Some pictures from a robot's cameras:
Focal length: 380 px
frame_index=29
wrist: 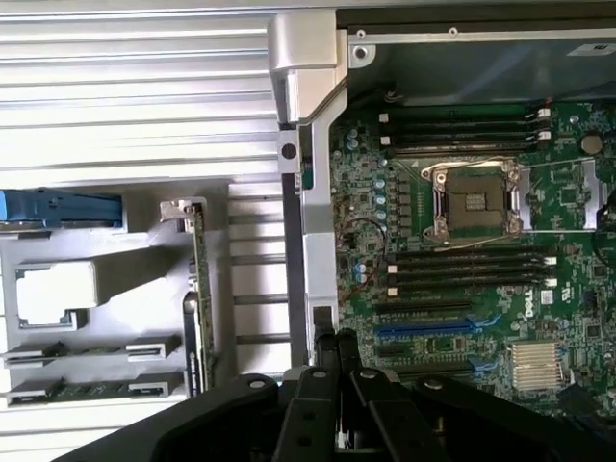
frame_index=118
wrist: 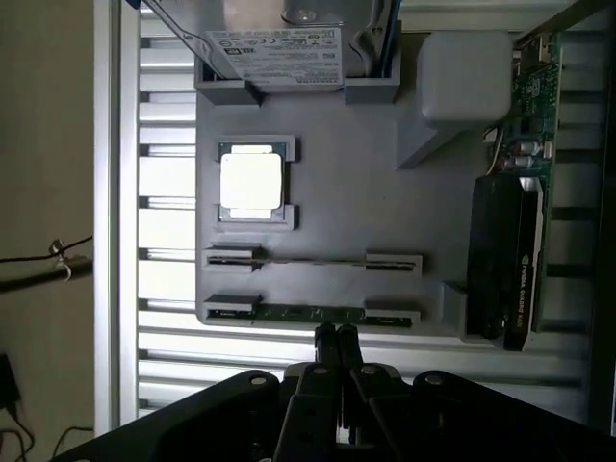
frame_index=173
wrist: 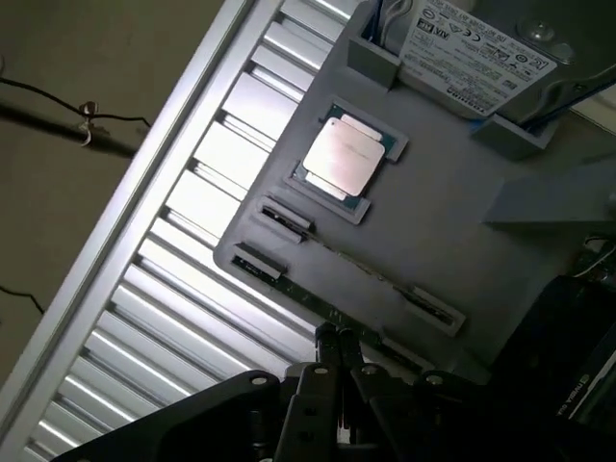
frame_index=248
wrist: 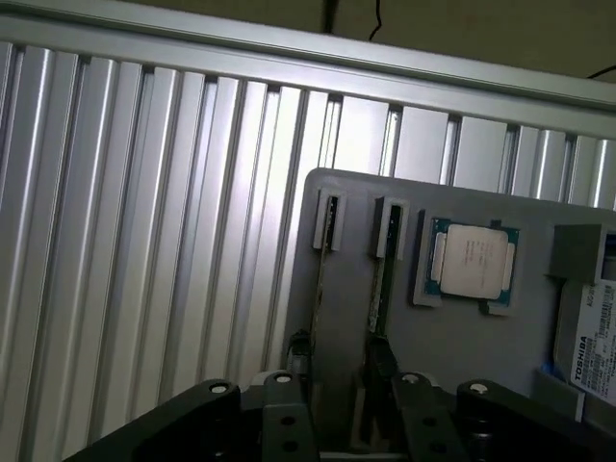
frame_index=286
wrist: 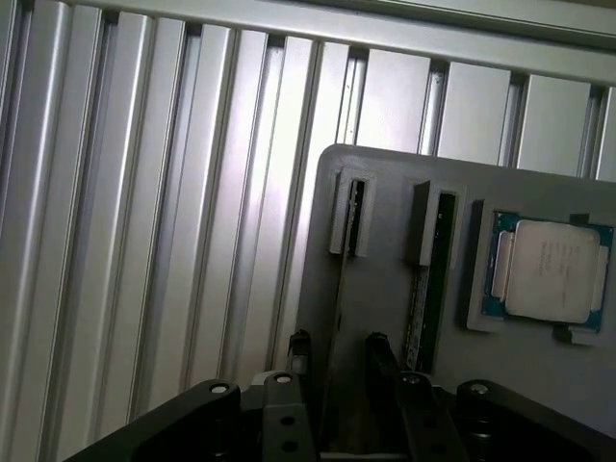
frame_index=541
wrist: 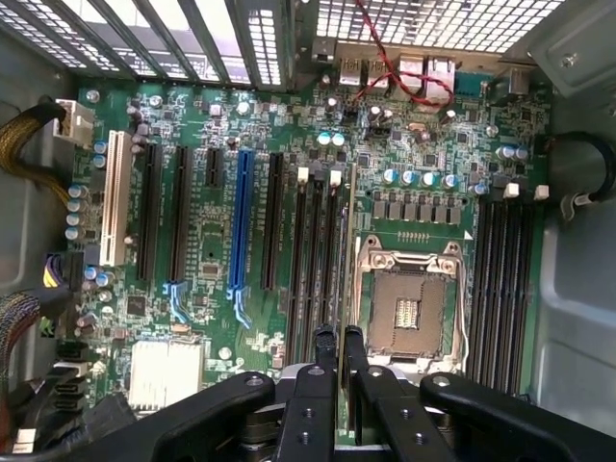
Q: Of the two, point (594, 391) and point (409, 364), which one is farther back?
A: point (409, 364)
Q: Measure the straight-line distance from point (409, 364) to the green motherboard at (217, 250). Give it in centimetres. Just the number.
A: 15.2
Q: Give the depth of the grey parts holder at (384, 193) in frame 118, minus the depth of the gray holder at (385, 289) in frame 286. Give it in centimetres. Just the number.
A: 8.4
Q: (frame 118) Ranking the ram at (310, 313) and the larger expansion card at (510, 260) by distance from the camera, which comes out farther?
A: ram
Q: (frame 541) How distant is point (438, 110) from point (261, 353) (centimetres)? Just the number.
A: 20.5
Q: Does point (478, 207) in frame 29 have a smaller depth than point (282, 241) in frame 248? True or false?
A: False.
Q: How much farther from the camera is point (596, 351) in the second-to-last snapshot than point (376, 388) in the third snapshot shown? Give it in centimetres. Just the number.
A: 7.5
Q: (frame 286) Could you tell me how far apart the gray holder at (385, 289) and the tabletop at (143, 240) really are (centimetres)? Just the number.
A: 11.7
